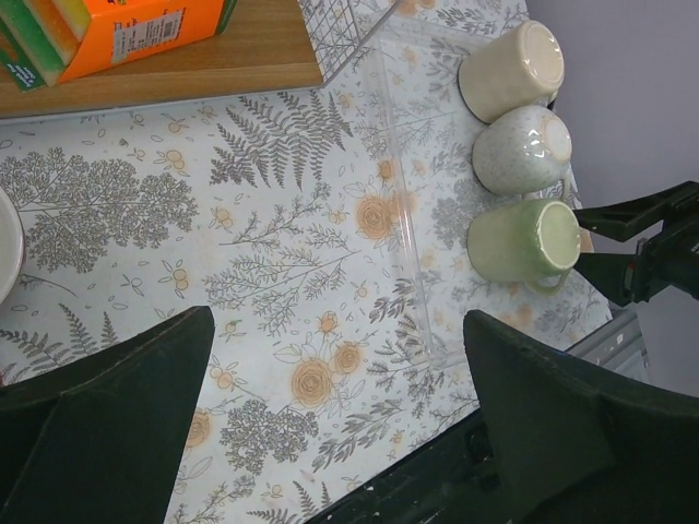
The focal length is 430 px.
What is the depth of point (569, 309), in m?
0.579
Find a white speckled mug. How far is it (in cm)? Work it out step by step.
Pixel: (522, 152)
Edges: (474, 146), (570, 155)
Span in the image = sqrt((570 - 474)**2 + (155 - 146)**2) = 96 px
Physical span ~ 10.4 cm
Distance = focal length * physical span / span in the image = 430 * 10.4 / 96 = 46.6 cm
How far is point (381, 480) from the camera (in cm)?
40.5
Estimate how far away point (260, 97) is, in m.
0.386
